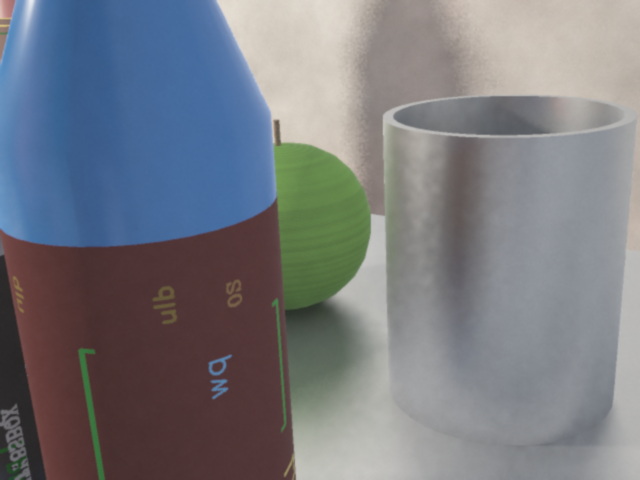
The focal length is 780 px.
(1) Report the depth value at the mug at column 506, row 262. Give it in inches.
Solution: 8.1 in
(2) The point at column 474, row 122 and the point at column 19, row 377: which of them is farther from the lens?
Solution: the point at column 474, row 122
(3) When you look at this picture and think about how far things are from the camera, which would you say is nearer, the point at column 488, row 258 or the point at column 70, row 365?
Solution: the point at column 70, row 365
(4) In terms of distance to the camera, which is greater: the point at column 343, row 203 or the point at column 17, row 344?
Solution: the point at column 343, row 203
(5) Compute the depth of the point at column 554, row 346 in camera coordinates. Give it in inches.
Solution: 8.4 in
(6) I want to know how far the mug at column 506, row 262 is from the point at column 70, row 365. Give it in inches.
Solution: 4.7 in
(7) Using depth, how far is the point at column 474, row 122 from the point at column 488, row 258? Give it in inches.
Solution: 2.8 in
